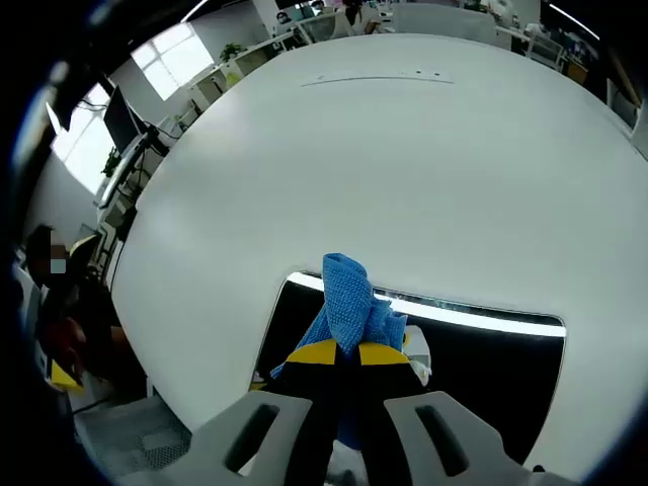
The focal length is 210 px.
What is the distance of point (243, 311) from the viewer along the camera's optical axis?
165 mm

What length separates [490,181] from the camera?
0.154 meters

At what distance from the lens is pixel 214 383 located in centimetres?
14.1

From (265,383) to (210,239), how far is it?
0.550 feet

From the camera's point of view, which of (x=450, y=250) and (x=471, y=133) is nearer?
(x=450, y=250)

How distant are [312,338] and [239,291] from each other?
95 mm

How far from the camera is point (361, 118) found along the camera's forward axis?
23.6cm

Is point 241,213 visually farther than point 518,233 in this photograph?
Yes

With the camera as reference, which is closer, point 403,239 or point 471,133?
point 403,239

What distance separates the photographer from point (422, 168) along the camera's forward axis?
17.9 centimetres

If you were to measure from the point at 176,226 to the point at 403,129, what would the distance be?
1.105ft

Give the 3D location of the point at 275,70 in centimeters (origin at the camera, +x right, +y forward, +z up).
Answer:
(-20.6, 51.7, 59.8)

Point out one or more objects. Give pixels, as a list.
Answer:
- mirror (476, 353)

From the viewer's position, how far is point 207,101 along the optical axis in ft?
9.935

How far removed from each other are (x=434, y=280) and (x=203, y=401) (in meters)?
0.235

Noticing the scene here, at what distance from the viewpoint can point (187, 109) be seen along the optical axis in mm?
3018

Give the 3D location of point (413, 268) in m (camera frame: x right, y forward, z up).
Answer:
(0.054, 0.143, -0.016)

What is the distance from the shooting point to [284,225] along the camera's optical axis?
7.52 inches
